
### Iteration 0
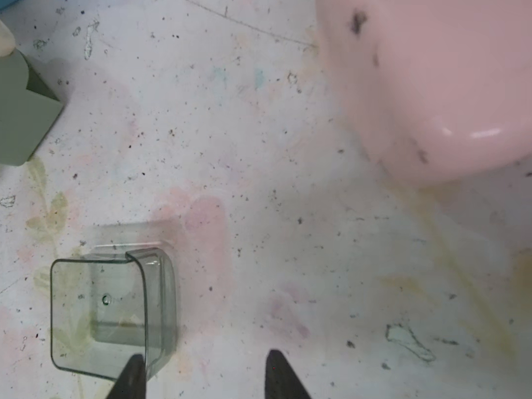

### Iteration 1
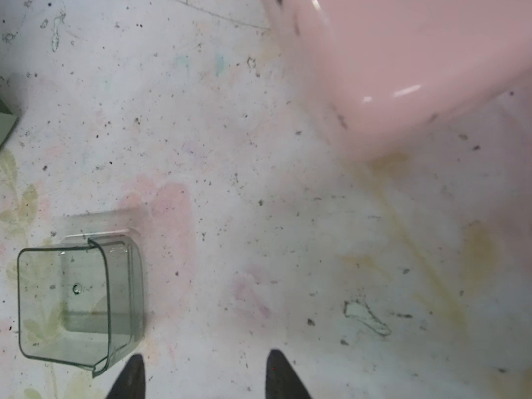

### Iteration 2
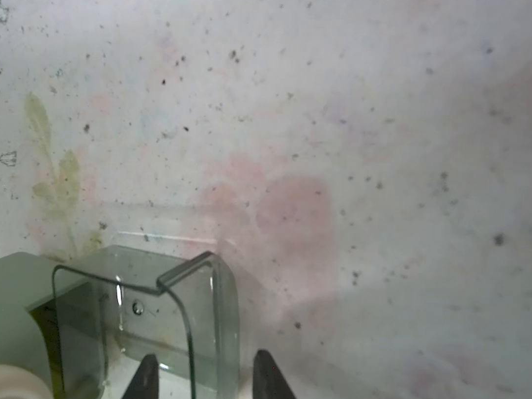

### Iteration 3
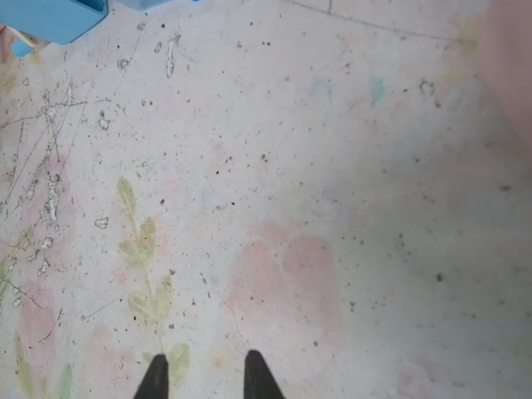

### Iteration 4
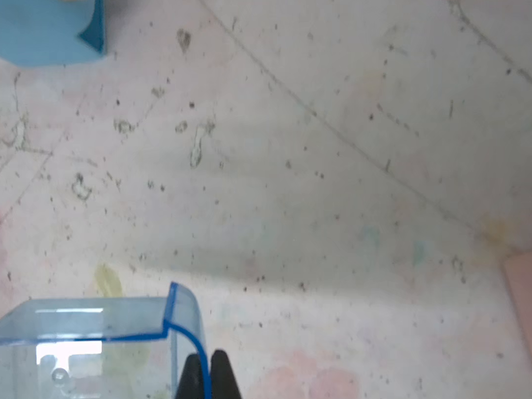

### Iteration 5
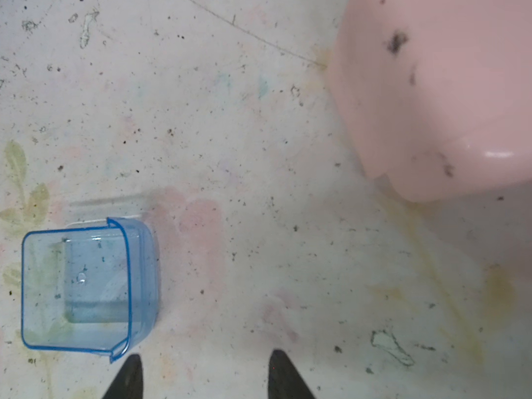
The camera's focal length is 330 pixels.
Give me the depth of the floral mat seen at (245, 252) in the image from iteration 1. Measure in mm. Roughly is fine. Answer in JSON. {"value_mm": 156}
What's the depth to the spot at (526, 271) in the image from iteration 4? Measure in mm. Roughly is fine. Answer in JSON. {"value_mm": 162}
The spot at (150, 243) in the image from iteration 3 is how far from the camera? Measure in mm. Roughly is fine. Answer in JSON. {"value_mm": 188}
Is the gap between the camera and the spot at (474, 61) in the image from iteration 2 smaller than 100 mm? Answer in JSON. {"value": true}
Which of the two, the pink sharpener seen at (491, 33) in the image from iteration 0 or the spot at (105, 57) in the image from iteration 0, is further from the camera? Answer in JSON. {"value": "spot at (105, 57) in the image from iteration 0"}
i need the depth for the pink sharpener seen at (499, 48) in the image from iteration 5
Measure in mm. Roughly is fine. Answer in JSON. {"value_mm": 86}
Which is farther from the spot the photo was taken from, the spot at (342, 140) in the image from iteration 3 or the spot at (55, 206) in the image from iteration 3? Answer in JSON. {"value": "spot at (55, 206) in the image from iteration 3"}
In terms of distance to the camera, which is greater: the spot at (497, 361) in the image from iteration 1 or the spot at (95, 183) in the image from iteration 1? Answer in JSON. {"value": "spot at (95, 183) in the image from iteration 1"}
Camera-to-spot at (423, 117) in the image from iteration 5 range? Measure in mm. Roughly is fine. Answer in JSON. {"value_mm": 93}
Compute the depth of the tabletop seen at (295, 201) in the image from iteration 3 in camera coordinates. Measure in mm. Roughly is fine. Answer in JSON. {"value_mm": 150}
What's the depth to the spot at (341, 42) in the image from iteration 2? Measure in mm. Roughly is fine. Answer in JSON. {"value_mm": 88}
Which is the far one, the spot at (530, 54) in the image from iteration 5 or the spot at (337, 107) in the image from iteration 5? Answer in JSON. {"value": "spot at (337, 107) in the image from iteration 5"}
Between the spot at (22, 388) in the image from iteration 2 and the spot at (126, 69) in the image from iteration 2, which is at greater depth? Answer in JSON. {"value": "spot at (126, 69) in the image from iteration 2"}
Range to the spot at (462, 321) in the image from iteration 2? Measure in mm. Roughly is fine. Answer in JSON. {"value_mm": 92}
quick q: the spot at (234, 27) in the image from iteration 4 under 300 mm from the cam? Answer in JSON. {"value": true}
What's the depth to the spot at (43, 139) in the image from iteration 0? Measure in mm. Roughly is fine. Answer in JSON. {"value_mm": 184}
